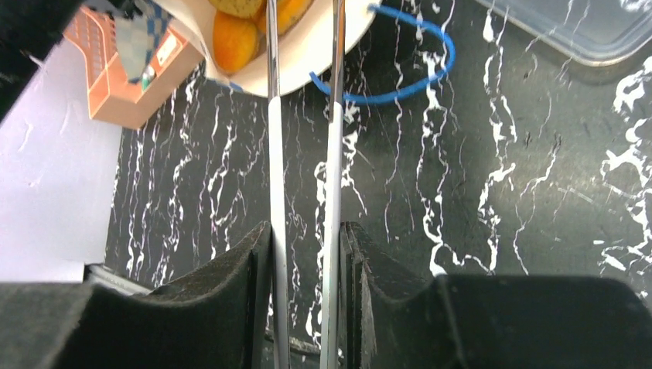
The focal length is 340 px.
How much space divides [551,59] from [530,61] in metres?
0.01

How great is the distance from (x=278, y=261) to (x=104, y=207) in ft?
2.71

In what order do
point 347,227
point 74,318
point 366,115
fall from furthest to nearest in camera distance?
1. point 366,115
2. point 347,227
3. point 74,318

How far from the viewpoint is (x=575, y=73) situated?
0.27m

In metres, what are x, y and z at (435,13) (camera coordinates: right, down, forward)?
(0.115, -0.178, 0.349)

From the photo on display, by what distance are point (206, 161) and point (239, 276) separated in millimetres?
502

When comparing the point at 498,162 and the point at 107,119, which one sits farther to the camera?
the point at 107,119

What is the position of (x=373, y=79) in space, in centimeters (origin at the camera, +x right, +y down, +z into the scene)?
(5.5, -12.0, 38.3)

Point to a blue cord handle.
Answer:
[399,93]

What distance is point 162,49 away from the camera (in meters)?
0.60

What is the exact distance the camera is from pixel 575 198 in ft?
0.85

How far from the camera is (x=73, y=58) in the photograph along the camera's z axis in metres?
0.74

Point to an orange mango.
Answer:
(234, 42)

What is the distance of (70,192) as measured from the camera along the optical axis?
0.74 metres

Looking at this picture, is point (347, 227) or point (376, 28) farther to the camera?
point (376, 28)

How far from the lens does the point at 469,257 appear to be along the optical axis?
0.30m

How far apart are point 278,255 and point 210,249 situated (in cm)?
42.4

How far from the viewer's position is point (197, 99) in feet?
1.93

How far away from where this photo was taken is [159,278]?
1.933ft
